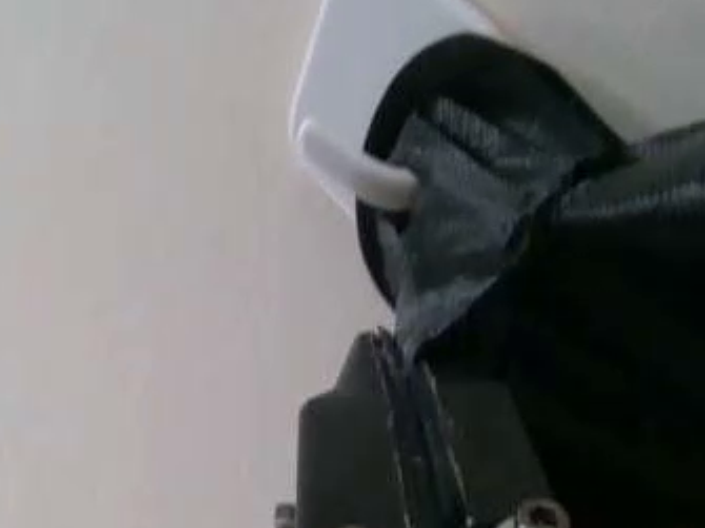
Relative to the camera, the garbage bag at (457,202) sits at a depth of 5.8 in.
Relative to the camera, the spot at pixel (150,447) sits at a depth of 10.5 in.
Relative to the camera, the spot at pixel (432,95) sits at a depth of 6.4 in.
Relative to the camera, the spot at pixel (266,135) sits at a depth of 8.2 in.
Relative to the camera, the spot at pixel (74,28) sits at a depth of 9.7 in.
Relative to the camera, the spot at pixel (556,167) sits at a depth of 5.5 in.
